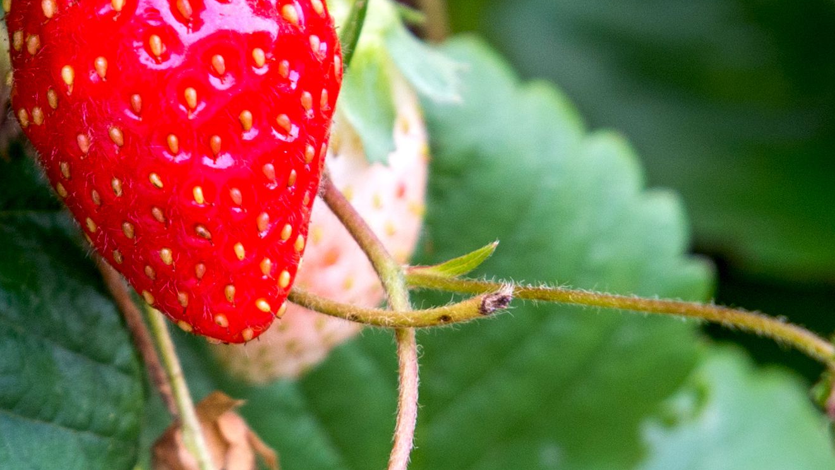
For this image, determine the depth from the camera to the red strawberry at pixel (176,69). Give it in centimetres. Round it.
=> 14
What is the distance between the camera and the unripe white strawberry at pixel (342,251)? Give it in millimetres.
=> 163
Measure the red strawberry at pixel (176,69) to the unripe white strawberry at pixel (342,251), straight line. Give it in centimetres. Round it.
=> 3
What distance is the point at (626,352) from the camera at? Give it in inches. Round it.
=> 8
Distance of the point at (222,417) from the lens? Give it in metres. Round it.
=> 0.16
